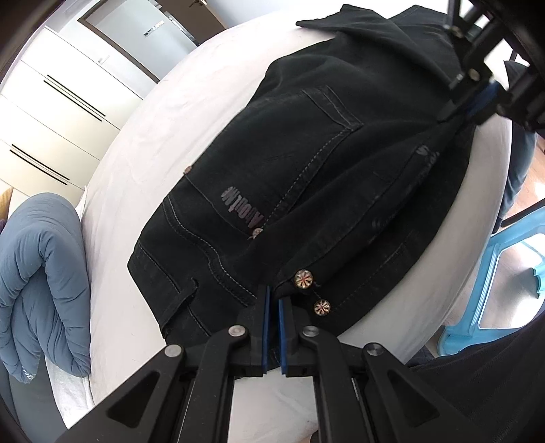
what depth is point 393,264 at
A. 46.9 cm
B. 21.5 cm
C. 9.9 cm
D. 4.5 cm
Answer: C. 9.9 cm
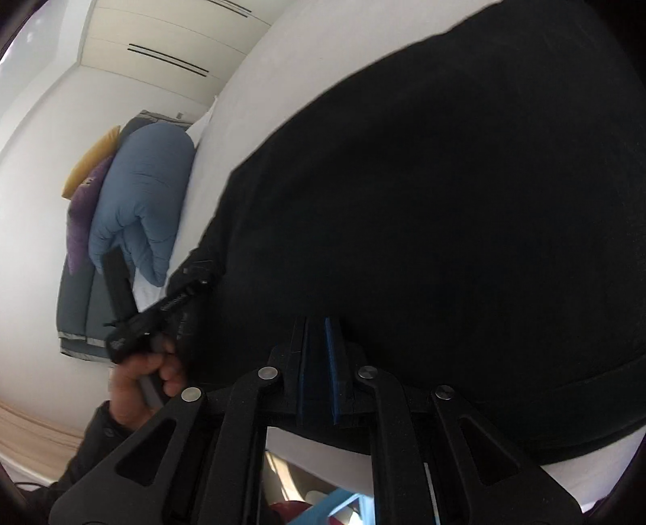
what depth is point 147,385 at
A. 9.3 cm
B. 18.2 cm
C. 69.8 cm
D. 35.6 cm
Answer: B. 18.2 cm
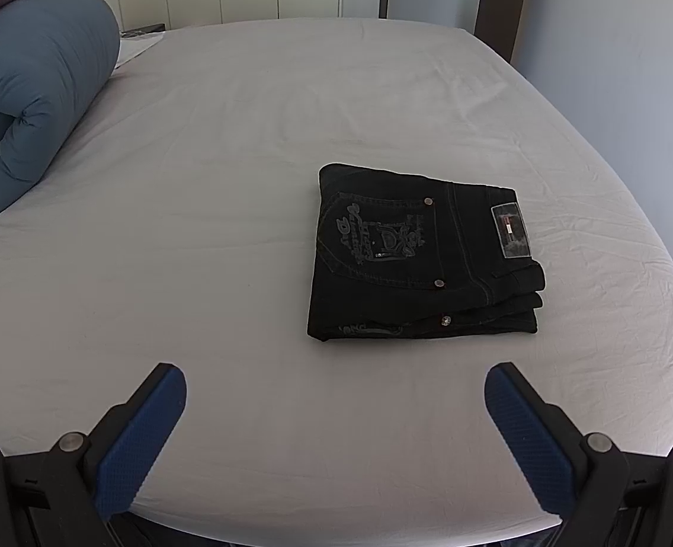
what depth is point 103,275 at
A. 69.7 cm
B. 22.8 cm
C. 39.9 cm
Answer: C. 39.9 cm
